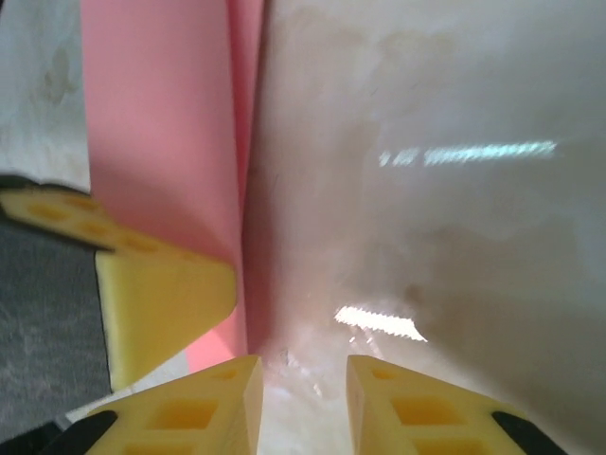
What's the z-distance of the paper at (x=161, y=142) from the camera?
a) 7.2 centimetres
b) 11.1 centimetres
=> b
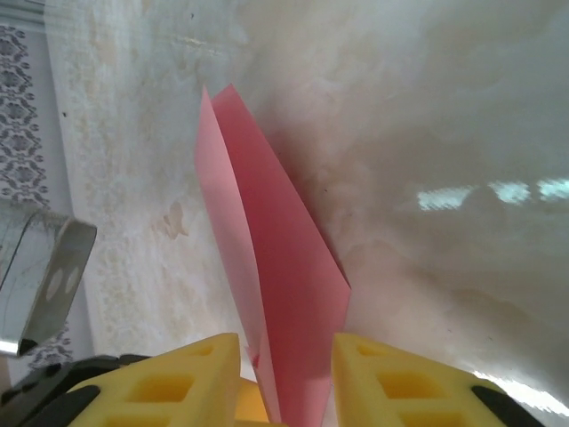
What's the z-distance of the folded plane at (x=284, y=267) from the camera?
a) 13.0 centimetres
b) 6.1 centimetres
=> a
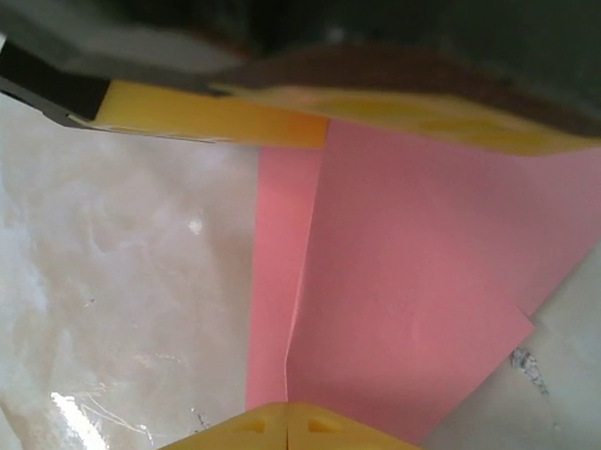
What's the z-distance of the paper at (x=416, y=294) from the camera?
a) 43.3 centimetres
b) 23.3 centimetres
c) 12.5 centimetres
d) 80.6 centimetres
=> c
